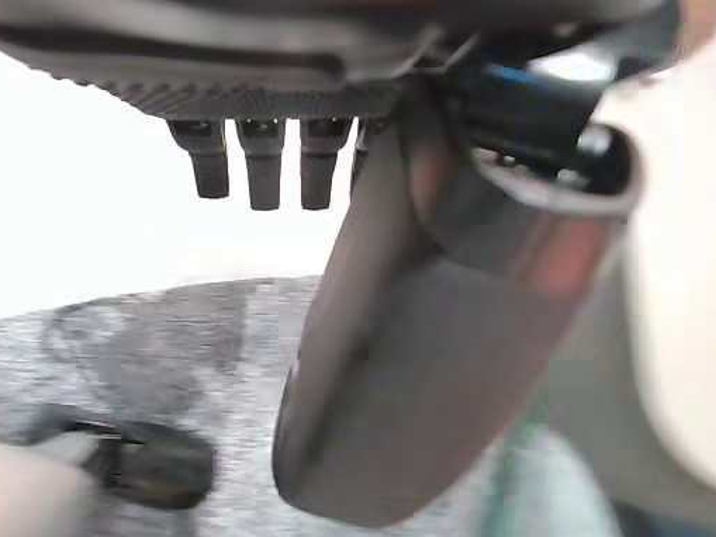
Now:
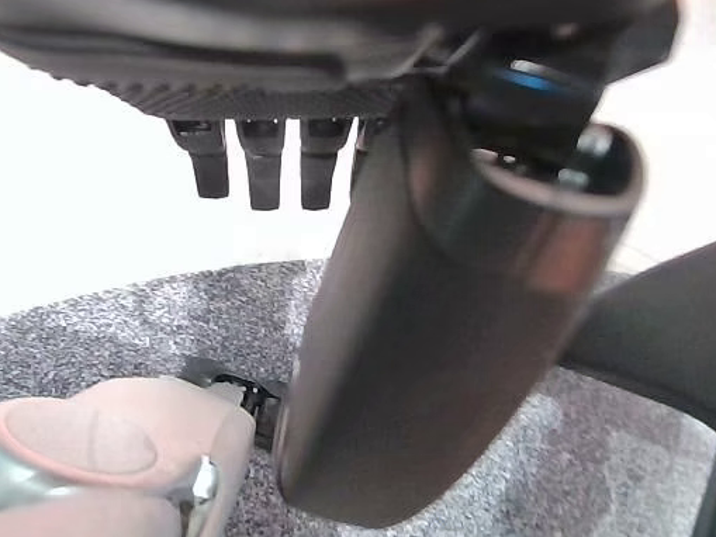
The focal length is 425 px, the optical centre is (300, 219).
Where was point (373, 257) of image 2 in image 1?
on the gripper
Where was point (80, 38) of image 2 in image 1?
on the gripper
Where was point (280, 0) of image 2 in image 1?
on the gripper
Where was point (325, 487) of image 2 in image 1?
on the gripper
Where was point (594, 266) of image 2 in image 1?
on the gripper
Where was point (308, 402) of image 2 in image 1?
on the gripper
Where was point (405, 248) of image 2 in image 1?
on the gripper
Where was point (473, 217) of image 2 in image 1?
on the gripper
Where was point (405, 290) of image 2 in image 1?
on the gripper
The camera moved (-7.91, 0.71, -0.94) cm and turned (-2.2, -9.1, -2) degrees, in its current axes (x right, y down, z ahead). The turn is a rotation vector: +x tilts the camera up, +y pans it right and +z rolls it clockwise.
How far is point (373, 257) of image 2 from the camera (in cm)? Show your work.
Same point in image 1: it moves with the camera, so can't triangulate
Estimated depth ≈ 5.9 cm
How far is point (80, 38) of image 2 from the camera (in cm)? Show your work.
Same point in image 1: it moves with the camera, so can't triangulate
Estimated depth ≈ 5.4 cm
